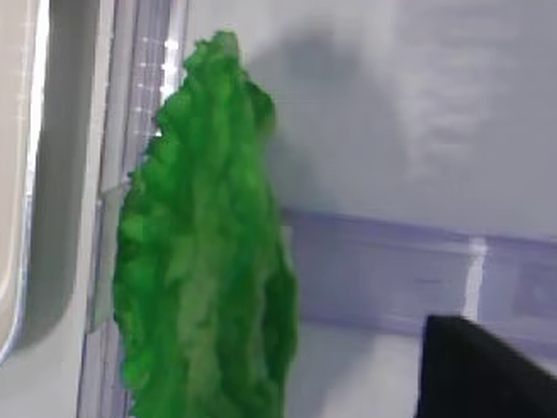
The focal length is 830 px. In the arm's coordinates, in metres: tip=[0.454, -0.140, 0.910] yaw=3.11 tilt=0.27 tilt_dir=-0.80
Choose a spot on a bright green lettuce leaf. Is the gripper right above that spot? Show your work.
Bright green lettuce leaf: pixel (206, 289)
Where the gripper would land: (205, 303)
Error right in the image ≈ 0.000 m
Error up in the image ≈ 0.003 m
Image right, in the arm's axes = (cos(yaw), sin(yaw)) = (cos(3.11), sin(3.11)) = (-1.000, 0.032)
Image up, in the arm's axes = (-sin(yaw), cos(yaw)) = (-0.032, -1.000)
Move = error right × image right + error up × image up = 0.000 × (-1.000, 0.032) + 0.003 × (-0.032, -1.000) = (0.000, -0.003) m
Target = tip + move = (0.454, -0.140) + (0.000, -0.003) = (0.454, -0.143) m
Distance to move = √(0.000² + (-0.003)²) = 0.003 m
Lined up (within 0.02 m)? 0.003 < 0.02, so yes
